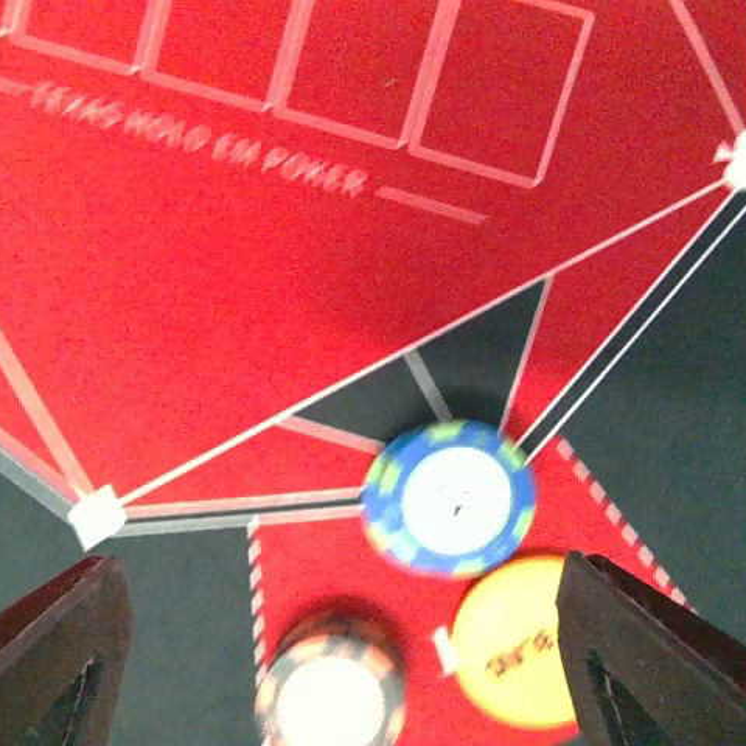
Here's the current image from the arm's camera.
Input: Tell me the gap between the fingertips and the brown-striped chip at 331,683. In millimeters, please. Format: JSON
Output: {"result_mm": 82}
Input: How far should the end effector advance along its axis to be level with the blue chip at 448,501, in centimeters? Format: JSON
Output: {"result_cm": 5.6}
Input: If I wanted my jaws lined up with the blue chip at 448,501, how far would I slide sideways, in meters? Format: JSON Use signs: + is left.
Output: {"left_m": -0.027}
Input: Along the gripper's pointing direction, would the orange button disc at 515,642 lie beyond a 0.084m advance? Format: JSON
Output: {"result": false}
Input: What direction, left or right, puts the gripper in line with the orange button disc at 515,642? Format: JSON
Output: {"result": "right"}
